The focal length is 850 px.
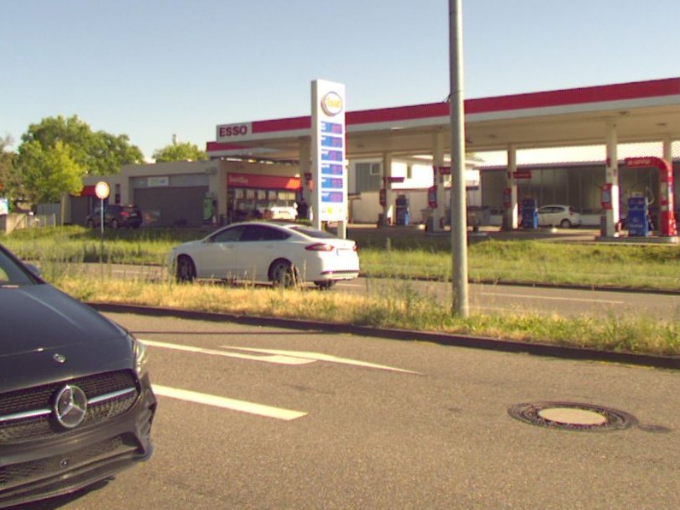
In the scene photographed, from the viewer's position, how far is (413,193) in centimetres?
6525

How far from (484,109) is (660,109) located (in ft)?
21.7

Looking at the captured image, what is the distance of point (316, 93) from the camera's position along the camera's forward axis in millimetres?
31010

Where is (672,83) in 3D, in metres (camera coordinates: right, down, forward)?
(11.99, -6.14, 32.71)

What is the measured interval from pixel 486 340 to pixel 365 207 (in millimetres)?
58568

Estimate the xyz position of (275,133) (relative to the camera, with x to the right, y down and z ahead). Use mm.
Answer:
(-3287, -5973, 42919)

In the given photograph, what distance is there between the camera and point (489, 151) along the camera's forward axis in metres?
53.5

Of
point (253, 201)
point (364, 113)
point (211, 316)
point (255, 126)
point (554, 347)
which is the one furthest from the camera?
point (253, 201)

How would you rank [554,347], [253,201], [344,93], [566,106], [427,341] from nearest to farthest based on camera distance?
[554,347] → [427,341] → [344,93] → [566,106] → [253,201]

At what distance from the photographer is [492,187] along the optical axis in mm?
63604

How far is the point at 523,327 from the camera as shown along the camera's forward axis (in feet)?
31.2

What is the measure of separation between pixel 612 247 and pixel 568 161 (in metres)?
29.3

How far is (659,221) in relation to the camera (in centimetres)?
4479

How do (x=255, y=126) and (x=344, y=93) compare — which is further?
(x=255, y=126)

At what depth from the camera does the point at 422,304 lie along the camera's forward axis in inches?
419

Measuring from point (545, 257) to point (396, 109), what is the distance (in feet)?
36.0

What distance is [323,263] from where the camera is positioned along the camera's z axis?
1766cm

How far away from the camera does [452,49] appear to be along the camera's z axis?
9964 millimetres

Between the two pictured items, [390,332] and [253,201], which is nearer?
[390,332]

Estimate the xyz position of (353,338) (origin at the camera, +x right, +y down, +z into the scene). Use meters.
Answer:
(0.12, 0.90, 9.74)

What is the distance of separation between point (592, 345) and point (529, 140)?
130 ft

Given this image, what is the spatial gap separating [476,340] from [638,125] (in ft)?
113

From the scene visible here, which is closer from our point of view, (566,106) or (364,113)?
(566,106)
